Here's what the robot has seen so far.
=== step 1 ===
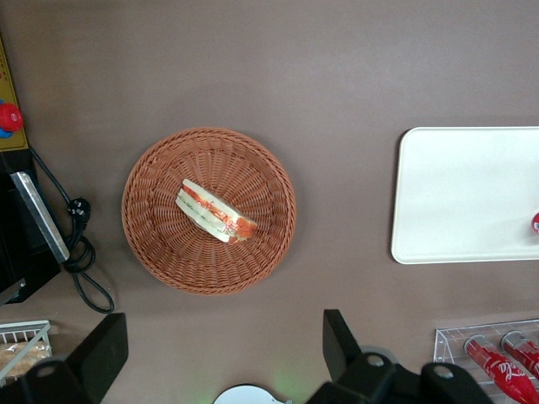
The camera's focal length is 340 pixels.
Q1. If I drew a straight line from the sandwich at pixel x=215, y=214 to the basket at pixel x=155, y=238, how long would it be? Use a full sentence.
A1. A string stretched from the sandwich at pixel x=215, y=214 to the basket at pixel x=155, y=238 would measure 126 mm.

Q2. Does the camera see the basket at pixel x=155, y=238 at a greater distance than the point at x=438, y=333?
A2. nope

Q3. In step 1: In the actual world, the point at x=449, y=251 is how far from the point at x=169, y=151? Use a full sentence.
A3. Between the point at x=449, y=251 and the point at x=169, y=151, the distance is 571 mm.

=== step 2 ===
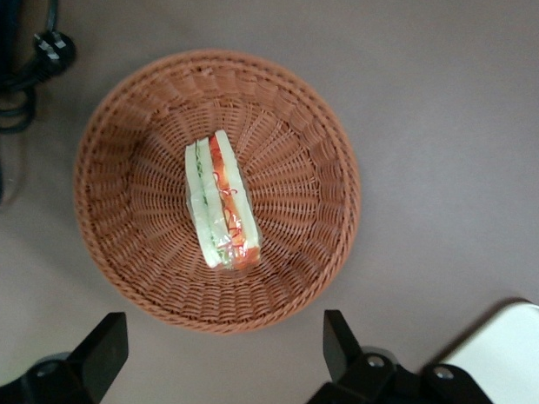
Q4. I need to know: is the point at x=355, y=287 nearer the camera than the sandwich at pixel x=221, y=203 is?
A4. nope

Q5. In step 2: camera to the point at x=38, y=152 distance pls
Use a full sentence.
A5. From where the picture was taken, the point at x=38, y=152 is about 397 mm away.

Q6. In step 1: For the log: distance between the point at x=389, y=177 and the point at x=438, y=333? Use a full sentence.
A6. The straight-line distance between the point at x=389, y=177 and the point at x=438, y=333 is 358 mm.

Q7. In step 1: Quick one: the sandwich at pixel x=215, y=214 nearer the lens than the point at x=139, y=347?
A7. yep

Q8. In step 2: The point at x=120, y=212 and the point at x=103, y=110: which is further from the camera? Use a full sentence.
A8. Comparing how far the point at x=120, y=212 and the point at x=103, y=110 are from the camera, the farther is the point at x=120, y=212.

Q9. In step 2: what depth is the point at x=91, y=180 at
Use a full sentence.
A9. The point at x=91, y=180 sits 342 mm from the camera.

